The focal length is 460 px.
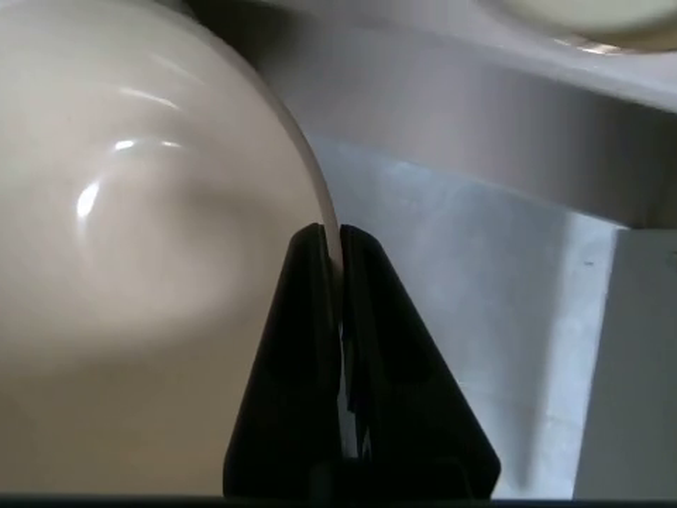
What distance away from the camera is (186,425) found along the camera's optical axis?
6.37 inches

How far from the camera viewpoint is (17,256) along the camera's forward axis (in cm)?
16.5

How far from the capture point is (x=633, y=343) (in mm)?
460

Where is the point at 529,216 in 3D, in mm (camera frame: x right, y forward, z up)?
(224, 567, 44)

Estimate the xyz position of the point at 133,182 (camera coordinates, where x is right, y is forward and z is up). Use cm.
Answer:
(-8.0, 17.4, 2.8)

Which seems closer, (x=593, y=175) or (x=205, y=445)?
(x=205, y=445)

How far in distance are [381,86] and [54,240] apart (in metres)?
0.37

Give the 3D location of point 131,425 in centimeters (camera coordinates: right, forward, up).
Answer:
(-7.4, 16.0, -6.1)

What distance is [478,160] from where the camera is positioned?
467mm

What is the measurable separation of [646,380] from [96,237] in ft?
1.52

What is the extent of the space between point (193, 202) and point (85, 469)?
9.9 cm

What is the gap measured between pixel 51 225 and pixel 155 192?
43 millimetres

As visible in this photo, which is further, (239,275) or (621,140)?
(621,140)

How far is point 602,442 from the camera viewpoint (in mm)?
475

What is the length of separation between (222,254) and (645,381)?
0.42 meters

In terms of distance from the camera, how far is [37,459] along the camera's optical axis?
14.2 cm

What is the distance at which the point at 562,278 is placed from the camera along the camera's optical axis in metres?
0.57

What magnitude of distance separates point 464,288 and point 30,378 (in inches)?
19.68

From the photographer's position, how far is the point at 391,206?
22.56 inches

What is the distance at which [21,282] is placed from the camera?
0.17 metres

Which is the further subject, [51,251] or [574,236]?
[574,236]
